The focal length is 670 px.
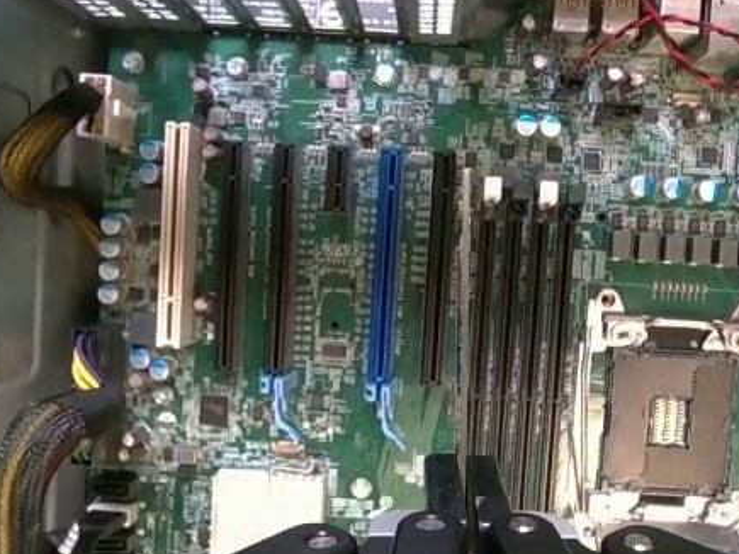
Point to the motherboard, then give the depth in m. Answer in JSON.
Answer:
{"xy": [328, 332], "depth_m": 0.271}

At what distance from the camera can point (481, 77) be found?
26.2 centimetres

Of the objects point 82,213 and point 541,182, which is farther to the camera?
point 82,213

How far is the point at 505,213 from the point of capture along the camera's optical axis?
258 mm

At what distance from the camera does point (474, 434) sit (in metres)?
0.263

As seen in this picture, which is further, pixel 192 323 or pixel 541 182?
pixel 192 323

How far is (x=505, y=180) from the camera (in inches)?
10.20

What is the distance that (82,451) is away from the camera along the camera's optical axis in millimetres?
249

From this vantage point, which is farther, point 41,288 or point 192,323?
point 192,323

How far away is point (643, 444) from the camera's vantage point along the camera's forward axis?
0.852ft

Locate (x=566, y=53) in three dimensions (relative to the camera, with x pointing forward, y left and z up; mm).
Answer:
(258, -77, 87)

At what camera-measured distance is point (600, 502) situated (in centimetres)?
26.0

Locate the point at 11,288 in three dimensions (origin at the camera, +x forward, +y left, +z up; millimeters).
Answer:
(234, 122, -4)

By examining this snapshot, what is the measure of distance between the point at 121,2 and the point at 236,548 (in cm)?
21.0

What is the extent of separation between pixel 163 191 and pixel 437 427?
141 mm

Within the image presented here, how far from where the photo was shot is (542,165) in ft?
0.856

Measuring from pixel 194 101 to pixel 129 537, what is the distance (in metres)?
0.178

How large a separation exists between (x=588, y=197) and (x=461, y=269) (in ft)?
0.191
